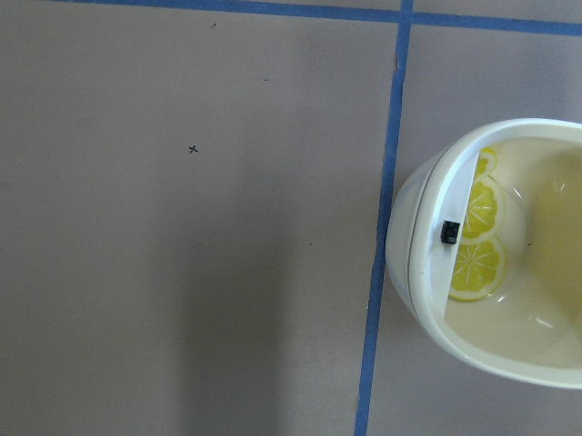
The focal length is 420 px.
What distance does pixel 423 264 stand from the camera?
21.8cm

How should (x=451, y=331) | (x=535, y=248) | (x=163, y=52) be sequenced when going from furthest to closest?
(x=163, y=52) > (x=535, y=248) > (x=451, y=331)

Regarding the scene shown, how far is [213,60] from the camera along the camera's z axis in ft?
1.179

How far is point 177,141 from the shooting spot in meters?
0.362

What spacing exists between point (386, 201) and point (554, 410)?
22.3 cm

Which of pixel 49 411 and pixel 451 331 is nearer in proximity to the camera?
pixel 451 331

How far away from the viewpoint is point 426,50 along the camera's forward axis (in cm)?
34.9

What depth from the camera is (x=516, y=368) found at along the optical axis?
0.224 metres

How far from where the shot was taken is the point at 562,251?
0.313 m

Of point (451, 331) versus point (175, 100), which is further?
point (175, 100)

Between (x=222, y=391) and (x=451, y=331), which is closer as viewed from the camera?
(x=451, y=331)

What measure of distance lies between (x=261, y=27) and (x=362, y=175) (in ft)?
0.499

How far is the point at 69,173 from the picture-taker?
1.210 feet

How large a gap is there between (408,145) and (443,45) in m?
0.087

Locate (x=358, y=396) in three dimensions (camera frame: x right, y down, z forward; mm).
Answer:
(57, 153, 358)

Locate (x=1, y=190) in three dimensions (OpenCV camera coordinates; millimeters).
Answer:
(-259, -23, 373)

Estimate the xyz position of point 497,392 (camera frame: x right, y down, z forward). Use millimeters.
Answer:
(172, 148, 350)

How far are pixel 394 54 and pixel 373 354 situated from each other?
25.3 centimetres

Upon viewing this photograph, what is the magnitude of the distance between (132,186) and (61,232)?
7.6 cm

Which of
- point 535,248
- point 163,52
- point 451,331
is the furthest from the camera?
point 163,52

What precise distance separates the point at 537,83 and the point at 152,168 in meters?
0.330

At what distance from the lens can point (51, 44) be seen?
36.8 cm

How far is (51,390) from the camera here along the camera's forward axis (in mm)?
373
